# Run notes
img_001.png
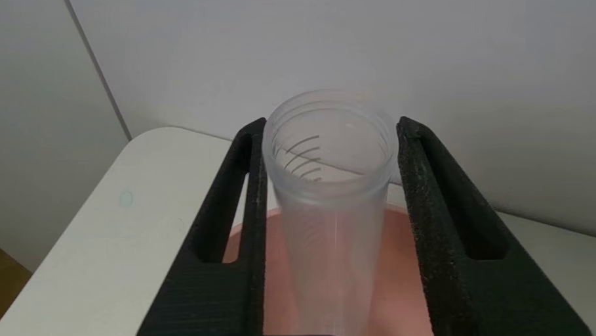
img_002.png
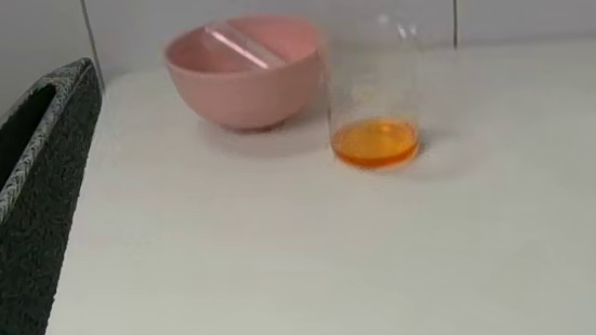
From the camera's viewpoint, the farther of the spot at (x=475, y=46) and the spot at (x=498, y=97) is the spot at (x=475, y=46).
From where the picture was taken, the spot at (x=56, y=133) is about 0.102 meters away.
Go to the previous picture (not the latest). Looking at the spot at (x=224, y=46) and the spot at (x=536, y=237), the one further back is the spot at (x=536, y=237).
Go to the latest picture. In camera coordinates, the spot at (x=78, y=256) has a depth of 0.511 meters.
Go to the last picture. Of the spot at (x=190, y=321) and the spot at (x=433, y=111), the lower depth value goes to the spot at (x=190, y=321).
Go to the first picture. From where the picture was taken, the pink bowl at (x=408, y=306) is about 0.197 meters away.
